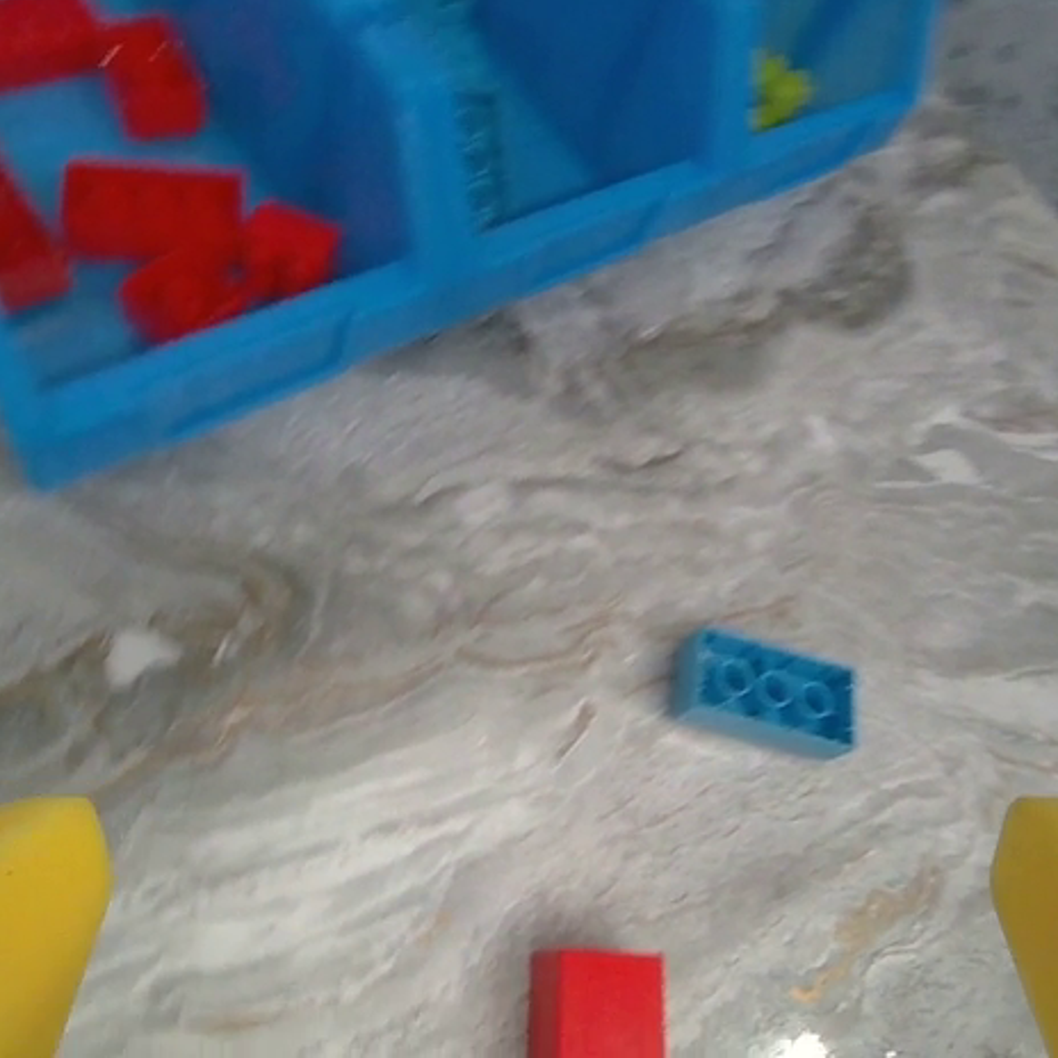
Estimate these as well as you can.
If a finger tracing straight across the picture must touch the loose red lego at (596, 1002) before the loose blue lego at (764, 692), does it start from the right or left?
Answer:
Left
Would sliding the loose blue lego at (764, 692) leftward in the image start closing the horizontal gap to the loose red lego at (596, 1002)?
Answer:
Yes
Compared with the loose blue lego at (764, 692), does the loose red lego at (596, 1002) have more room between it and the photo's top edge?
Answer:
Yes
